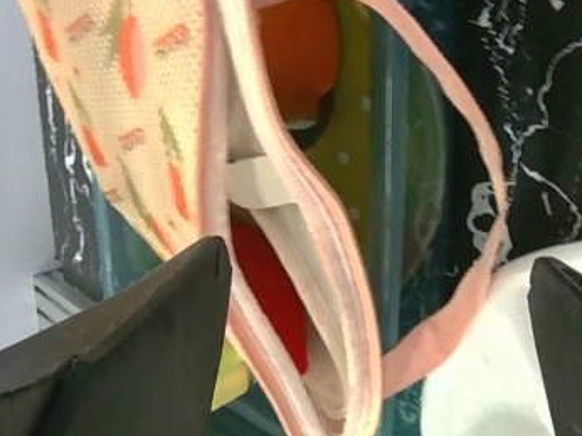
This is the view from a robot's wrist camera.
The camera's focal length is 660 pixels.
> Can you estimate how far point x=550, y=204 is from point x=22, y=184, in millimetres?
approx. 647 millimetres
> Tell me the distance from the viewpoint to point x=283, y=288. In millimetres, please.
approx. 270 millimetres
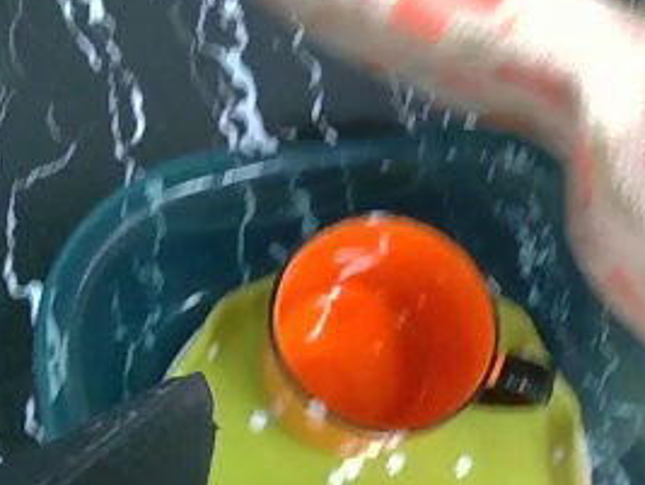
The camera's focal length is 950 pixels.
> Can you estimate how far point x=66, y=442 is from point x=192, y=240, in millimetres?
approx. 349 millimetres
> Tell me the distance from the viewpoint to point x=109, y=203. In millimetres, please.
approx. 378 millimetres
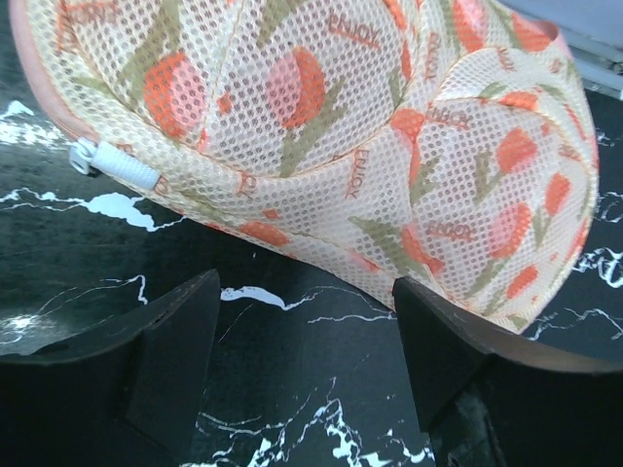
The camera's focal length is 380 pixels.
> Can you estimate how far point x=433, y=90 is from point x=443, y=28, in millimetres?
approx. 30 millimetres
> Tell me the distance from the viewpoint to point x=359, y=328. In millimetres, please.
approx. 209 millimetres
